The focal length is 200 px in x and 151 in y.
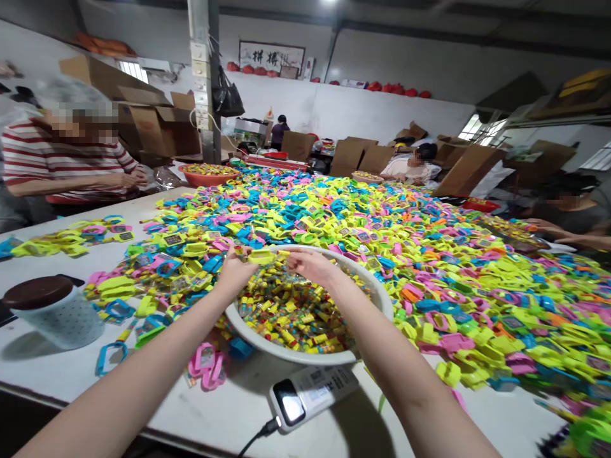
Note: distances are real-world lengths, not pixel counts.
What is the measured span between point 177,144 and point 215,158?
0.517 m

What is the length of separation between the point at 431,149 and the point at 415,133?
112.42 inches

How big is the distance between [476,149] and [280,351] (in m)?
2.153

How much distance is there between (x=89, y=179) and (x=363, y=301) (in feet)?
3.850

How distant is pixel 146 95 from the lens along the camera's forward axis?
1381 mm

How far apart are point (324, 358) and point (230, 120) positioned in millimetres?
2819

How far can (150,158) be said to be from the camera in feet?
5.663

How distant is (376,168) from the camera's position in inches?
125.96

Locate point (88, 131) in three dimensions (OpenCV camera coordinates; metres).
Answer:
(-1.231, -0.736, 1.044)

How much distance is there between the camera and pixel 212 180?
1205 mm

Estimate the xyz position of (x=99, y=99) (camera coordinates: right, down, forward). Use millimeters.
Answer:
(-745, -626, 665)

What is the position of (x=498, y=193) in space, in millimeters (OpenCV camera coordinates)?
(3663, -922, 3937)

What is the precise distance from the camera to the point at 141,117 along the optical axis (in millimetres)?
1313

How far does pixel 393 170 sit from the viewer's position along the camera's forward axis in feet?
7.448

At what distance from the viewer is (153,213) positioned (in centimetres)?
84.2

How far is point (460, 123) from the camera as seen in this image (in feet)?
18.468

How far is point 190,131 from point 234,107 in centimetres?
98.4

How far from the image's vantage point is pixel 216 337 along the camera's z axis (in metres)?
0.400
